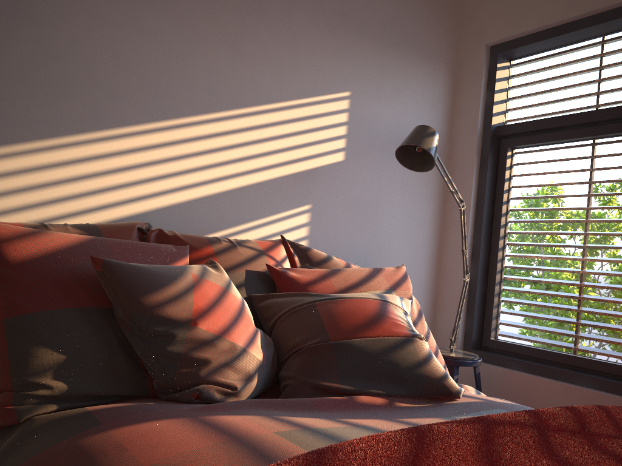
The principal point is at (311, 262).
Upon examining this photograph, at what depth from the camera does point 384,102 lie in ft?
10.1

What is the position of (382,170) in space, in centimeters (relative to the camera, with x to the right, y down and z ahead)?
(41, -53, 311)

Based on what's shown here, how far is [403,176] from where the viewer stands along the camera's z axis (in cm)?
321

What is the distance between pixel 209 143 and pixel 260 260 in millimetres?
623

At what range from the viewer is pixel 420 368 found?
1.71 m

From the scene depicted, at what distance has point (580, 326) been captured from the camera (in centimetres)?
290

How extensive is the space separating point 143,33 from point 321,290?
131 cm

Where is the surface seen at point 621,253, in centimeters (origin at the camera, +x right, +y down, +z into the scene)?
(159, -5, 276)

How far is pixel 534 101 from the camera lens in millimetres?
3205

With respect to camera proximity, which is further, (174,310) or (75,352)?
(174,310)

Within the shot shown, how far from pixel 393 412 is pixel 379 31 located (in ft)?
7.49

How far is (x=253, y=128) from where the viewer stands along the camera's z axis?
258 cm

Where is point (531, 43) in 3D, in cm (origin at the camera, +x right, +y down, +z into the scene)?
(127, -127, 311)

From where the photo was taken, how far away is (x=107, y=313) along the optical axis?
1540 mm

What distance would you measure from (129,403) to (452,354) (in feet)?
6.29

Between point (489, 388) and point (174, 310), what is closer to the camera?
point (174, 310)

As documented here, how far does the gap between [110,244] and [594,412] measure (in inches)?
57.8

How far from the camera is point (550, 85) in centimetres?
313

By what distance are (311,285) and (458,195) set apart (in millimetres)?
1141

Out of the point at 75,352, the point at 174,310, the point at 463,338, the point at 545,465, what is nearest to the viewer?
the point at 545,465

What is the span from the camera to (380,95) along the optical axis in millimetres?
3063

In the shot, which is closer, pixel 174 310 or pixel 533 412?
pixel 533 412

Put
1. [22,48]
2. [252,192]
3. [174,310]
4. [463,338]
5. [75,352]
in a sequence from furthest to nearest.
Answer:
[463,338]
[252,192]
[22,48]
[174,310]
[75,352]
